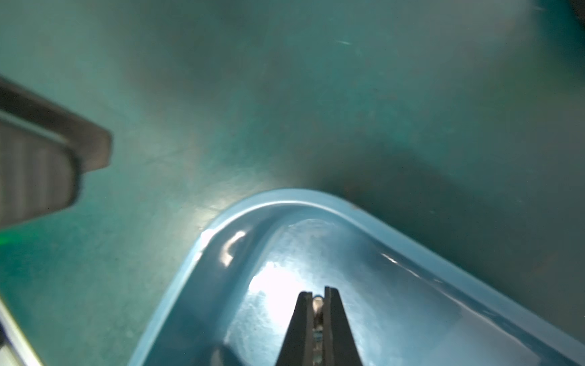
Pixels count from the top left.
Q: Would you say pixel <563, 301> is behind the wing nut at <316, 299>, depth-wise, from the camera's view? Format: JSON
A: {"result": true}
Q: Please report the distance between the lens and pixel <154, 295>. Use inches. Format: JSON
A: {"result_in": 6.7}
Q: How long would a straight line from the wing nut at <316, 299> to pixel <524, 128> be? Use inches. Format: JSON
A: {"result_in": 6.3}
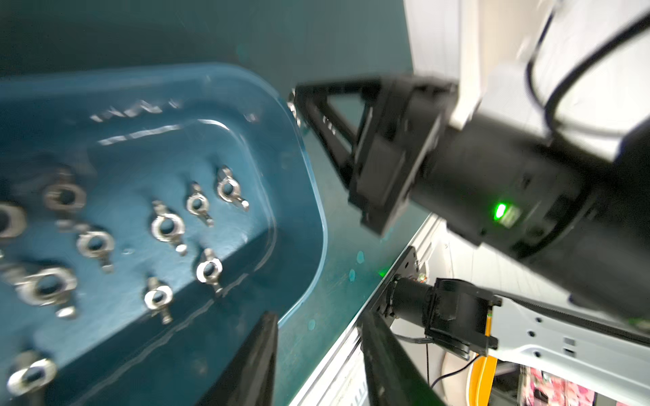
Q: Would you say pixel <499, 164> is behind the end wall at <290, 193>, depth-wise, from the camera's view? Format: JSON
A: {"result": false}
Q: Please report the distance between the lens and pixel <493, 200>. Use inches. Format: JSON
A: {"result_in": 4.2}
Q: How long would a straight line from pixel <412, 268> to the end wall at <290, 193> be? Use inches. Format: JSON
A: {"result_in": 13.3}
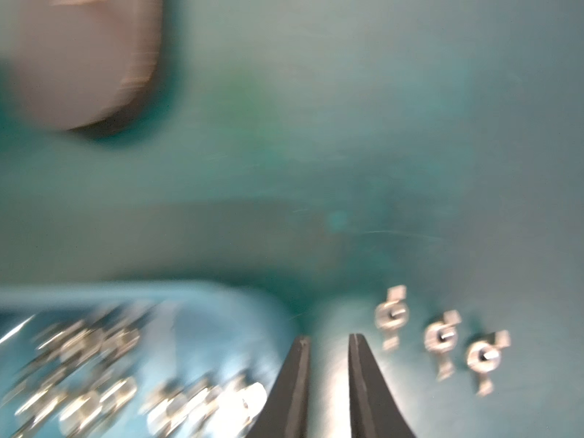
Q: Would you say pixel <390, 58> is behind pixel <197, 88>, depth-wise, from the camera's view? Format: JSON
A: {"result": false}
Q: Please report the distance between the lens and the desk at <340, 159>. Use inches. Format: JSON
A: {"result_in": 7.0}
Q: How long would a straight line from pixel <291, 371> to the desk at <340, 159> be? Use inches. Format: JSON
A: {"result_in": 5.4}
